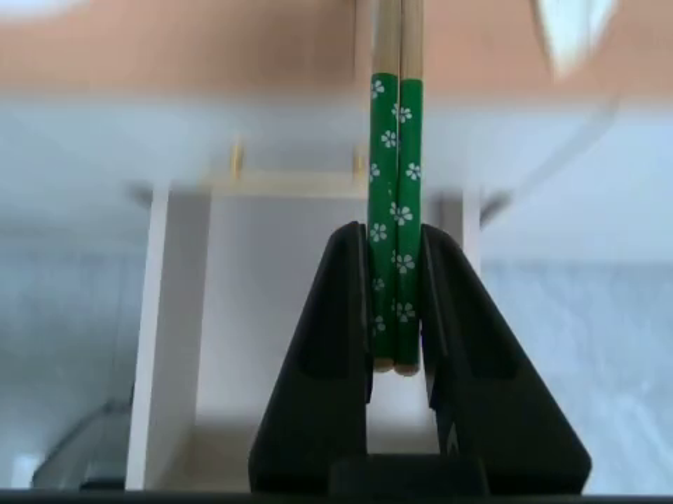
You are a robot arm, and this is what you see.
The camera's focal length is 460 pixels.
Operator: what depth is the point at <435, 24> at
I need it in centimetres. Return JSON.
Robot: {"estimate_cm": 23.0}
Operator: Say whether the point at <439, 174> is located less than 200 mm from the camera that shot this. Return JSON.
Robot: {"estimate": false}
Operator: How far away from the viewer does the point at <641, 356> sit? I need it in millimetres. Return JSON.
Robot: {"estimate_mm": 892}
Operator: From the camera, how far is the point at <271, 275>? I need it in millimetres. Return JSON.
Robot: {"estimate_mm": 634}
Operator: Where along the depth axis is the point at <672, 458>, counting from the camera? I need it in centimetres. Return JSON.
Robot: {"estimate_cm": 89.2}
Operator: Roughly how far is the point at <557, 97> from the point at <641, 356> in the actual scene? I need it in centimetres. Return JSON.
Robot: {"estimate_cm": 88.8}
